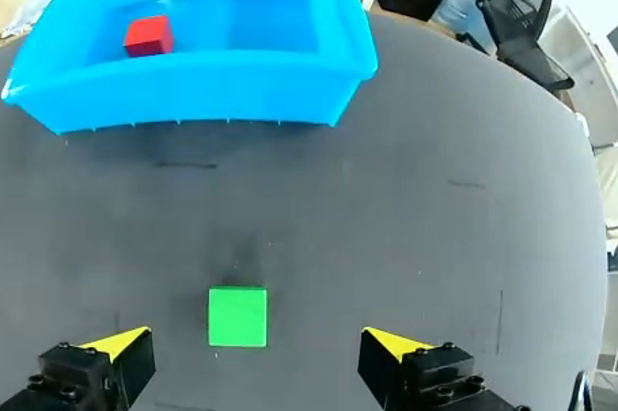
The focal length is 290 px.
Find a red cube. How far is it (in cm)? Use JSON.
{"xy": [150, 35], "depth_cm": 15.3}
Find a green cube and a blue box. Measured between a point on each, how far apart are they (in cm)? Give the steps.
Green cube: pixel (237, 318), depth: about 13.5 cm
Blue box: pixel (190, 87), depth: about 13.8 cm
Gap across the image: about 12.4 cm
Depth gap = 13.8 - 13.5 = 0.3 cm
Straight-line distance = sqrt(gap across the image^2 + depth gap^2) = sqrt(12.4^2 + 0.3^2) = 12.4 cm
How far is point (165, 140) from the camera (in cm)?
17.5
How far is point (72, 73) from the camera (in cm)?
10.6
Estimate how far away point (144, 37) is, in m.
0.15
